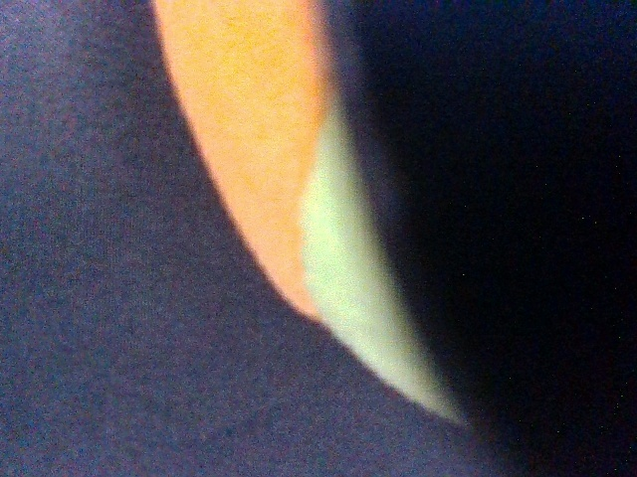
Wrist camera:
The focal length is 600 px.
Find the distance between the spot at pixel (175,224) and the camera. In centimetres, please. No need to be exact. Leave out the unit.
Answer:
10
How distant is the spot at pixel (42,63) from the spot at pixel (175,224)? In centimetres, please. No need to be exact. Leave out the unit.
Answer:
4
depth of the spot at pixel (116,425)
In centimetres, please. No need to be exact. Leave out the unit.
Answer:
11
